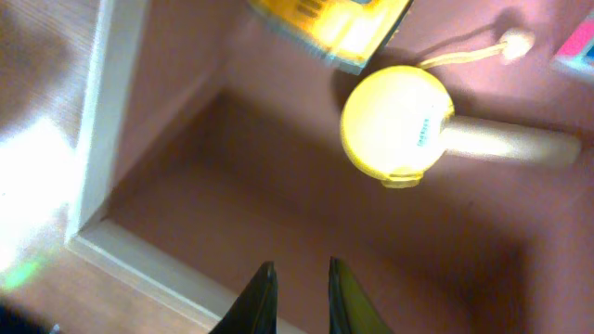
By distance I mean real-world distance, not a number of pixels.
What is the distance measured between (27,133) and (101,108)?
0.18 meters

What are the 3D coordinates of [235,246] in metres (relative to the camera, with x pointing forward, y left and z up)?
(0.139, 0.027, -0.037)

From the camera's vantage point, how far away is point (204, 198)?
0.511ft

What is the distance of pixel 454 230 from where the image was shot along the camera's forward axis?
0.17 metres

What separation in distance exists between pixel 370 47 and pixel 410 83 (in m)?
0.03

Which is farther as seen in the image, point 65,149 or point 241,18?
point 65,149

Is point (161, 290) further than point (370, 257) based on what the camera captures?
No

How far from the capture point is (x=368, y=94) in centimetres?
14.3

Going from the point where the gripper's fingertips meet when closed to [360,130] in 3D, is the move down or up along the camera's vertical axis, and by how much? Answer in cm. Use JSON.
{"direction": "up", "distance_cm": 5.2}

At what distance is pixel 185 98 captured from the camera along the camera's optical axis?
0.14 metres

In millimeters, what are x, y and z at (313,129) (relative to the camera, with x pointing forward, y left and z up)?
(165, -10, 20)

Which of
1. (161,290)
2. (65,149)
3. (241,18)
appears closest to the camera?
(161,290)

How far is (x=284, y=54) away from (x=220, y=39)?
0.03 meters

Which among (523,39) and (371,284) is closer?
(523,39)

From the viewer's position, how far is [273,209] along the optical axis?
0.18m

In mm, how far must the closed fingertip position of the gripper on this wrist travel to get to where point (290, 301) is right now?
39

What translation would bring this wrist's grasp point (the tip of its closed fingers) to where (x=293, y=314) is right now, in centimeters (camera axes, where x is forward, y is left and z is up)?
(2.7, 0.0, -2.5)

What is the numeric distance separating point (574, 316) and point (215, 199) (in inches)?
6.60

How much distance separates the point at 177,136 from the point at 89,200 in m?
0.05

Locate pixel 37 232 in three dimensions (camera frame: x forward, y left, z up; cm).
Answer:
(24.8, 21.4, -5.5)

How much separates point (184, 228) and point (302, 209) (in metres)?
0.07

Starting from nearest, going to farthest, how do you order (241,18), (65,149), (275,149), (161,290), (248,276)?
(161,290) → (248,276) → (241,18) → (275,149) → (65,149)

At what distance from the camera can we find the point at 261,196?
0.18m

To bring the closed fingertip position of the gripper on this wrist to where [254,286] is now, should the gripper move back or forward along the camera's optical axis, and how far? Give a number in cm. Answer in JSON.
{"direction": "back", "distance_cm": 1.8}

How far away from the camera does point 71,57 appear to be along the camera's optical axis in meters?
0.18

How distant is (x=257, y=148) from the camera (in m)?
0.18

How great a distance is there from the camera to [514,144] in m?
0.14
